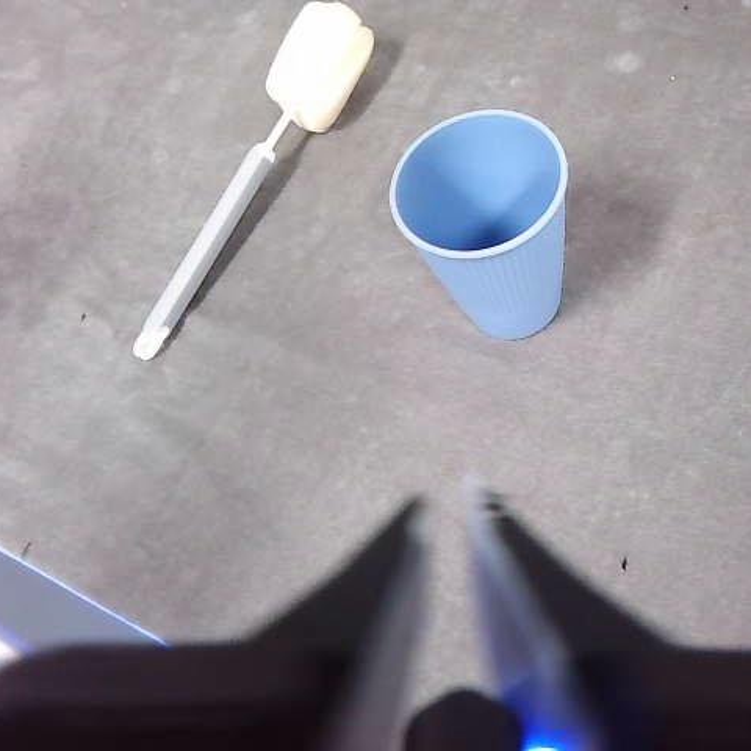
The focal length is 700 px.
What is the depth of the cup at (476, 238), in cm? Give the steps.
Physical size ≈ 10.7 cm
Endpoints: (473, 321), (481, 112)
Size in pixels = √((481 − 473)² + (321 − 112)²) = 209 px
Distance = focal length × physical size / size in pixels = 700 × 10.7 / 209 = 35.8 cm
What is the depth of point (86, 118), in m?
0.563
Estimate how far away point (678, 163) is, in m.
0.426
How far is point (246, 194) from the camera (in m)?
0.476
